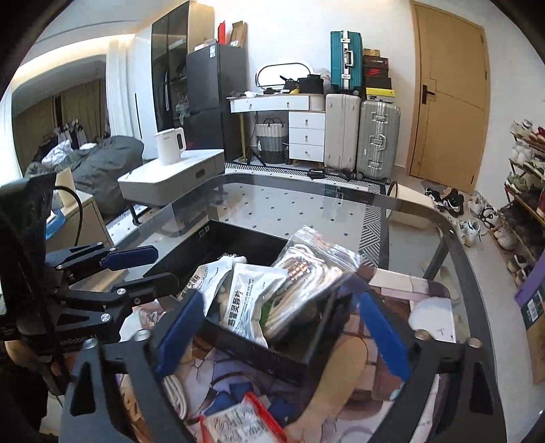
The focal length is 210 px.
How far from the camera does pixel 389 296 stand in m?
0.240

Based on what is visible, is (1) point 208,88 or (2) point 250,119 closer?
(1) point 208,88

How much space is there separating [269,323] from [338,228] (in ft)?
0.904

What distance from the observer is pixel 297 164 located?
201.6 centimetres

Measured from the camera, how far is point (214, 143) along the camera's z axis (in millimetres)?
2093

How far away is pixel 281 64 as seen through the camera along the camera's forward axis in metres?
1.676

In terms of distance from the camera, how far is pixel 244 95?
174.0cm

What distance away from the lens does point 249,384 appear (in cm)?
16.0

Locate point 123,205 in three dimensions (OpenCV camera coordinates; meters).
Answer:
(-1.329, -0.254, 1.354)

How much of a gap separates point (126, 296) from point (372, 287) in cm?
27.1

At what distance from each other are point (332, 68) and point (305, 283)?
1892 mm

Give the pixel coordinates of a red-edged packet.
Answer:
(238, 423)

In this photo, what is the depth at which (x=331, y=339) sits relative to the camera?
0.199 meters

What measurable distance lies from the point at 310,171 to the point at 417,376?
187.5 cm

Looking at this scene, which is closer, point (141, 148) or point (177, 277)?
point (177, 277)

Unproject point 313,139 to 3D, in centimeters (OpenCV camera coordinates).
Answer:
(27.7, -88.0, 175.1)

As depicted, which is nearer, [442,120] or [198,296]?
[198,296]

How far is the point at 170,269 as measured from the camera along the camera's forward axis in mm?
206
